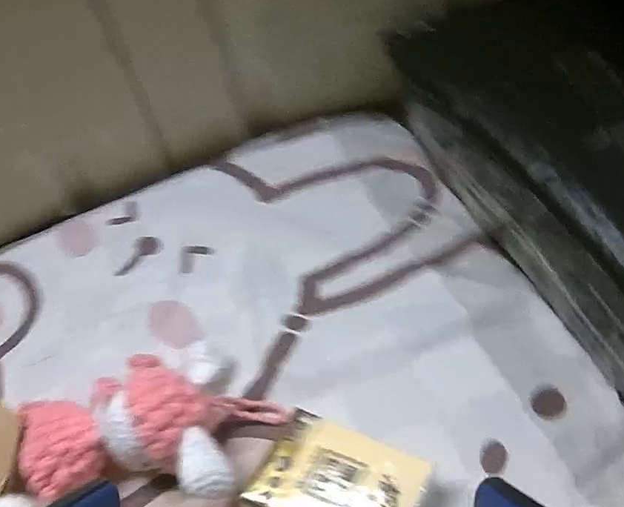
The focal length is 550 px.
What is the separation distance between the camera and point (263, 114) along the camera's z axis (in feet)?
1.473

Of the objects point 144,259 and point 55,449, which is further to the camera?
point 144,259

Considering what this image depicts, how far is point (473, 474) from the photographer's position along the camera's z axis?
24.2cm

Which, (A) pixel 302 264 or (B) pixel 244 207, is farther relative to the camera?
(B) pixel 244 207

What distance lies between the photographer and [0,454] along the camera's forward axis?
23.8 cm

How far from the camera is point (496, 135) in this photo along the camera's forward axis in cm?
31.2

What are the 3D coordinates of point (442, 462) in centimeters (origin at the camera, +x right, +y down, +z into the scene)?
(6.4, 10.0, 24.9)

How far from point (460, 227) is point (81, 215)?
29.6 cm

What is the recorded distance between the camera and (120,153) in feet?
1.399

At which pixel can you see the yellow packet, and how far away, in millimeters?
[339,500], 218 millimeters

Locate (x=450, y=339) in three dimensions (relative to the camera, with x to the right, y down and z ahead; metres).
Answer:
(0.077, 0.047, 0.300)

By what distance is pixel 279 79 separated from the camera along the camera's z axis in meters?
0.430

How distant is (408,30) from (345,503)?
1.151 ft

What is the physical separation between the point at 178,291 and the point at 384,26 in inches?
10.43

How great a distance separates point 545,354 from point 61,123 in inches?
14.66

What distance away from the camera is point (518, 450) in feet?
0.811

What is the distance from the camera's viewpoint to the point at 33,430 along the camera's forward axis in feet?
0.817

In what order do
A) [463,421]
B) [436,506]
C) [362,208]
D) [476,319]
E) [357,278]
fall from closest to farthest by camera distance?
[436,506]
[463,421]
[476,319]
[357,278]
[362,208]
